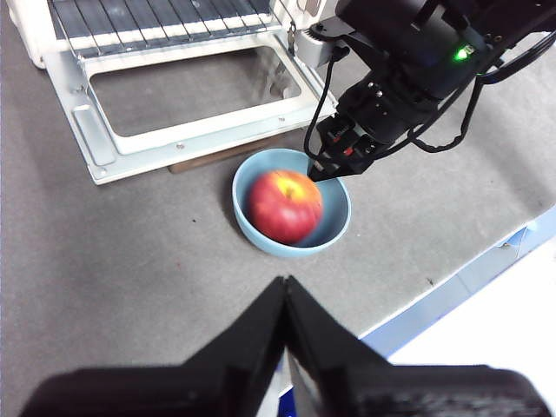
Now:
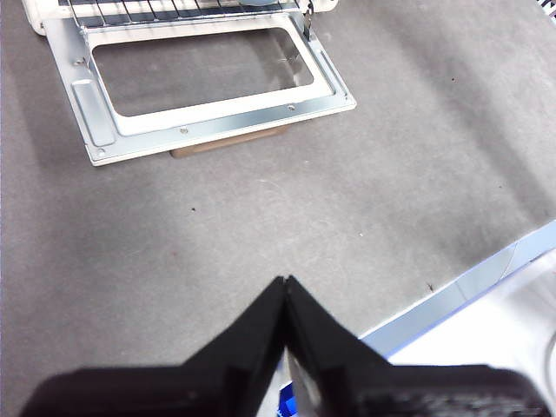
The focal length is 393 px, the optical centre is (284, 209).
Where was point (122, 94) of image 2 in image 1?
[120, 117]
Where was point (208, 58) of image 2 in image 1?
[199, 79]
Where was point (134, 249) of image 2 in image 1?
[139, 262]
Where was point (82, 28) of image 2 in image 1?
[80, 58]
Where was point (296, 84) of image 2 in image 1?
[285, 97]
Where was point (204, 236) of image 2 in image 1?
[206, 246]
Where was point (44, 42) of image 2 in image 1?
[44, 74]
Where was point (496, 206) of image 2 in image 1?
[489, 199]
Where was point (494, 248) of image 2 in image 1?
[491, 240]
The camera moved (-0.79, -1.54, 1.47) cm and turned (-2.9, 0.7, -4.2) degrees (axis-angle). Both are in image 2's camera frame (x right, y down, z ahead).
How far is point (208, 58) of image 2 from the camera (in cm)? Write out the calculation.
Same point in image 1: (199, 79)
Lens distortion: small
Corrected for the turn = (199, 79) rotated by (2.9, -0.7, 4.2) degrees = (203, 50)
Parallax in y = 50 - 58 = -8 px, too small to triangulate
Depth ≈ 47.2 cm
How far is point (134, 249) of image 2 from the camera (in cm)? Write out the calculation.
Same point in image 1: (139, 262)
Lens distortion: small
Corrected for the turn = (139, 262) rotated by (2.9, -0.7, 4.2) degrees = (131, 231)
Parallax in y = 231 - 249 = -18 px
Pixels from centre = 231 - 209 = 22 px
Depth = (focal length · move down - pixels from centre · move ahead) / parallax = (393 · (-1.54) - 22 · 1.47) / (-18) = (-605.22 - 32.34) / (-18) = -637.56 / (-18) = 35.4 cm
